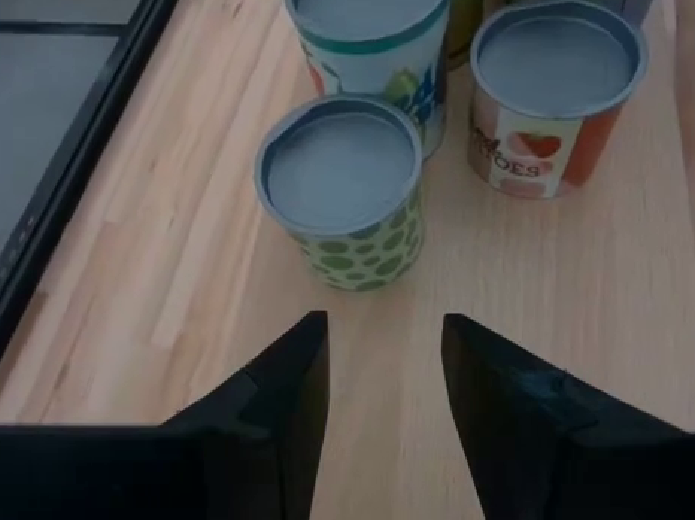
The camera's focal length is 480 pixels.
Q: What gripper opening do I need for the green-dotted can located at (x=345, y=194)?
A: 61 millimetres.
Q: Could you tell me how far apart the green-dotted can located at (x=345, y=194) and the red-labelled can located at (x=549, y=94) really are?
A: 88 millimetres.
